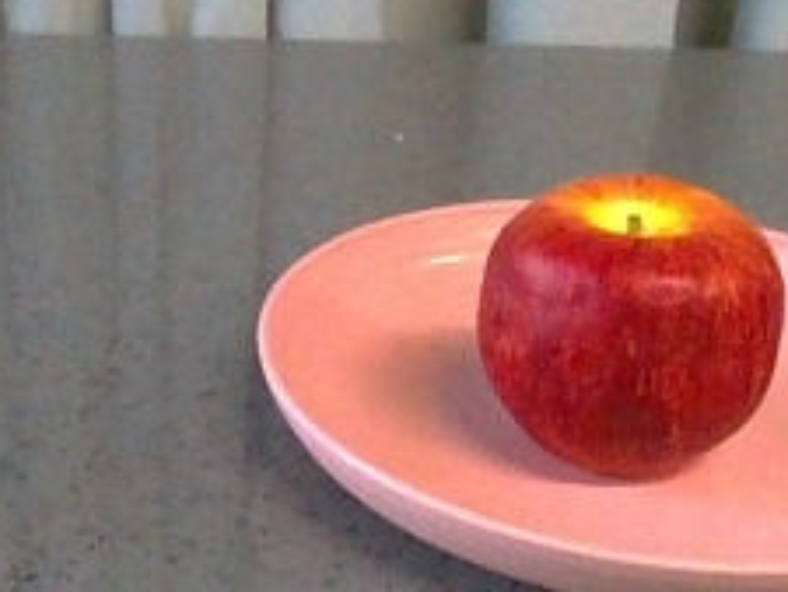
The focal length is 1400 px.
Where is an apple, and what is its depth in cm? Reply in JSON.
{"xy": [635, 292], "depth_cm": 30.8}
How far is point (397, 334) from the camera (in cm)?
40.8
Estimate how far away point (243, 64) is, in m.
0.684
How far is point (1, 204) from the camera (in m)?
0.519
